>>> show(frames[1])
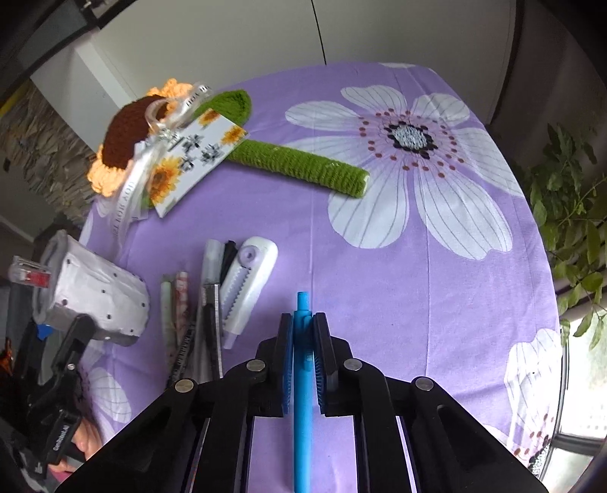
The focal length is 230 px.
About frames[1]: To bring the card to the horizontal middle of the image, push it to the right.
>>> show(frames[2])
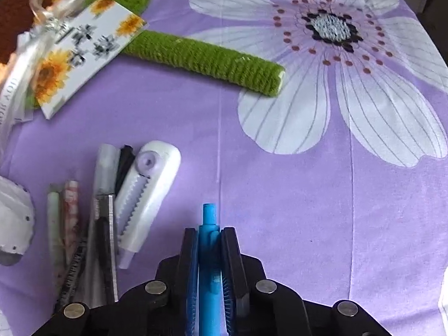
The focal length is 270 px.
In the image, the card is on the left.
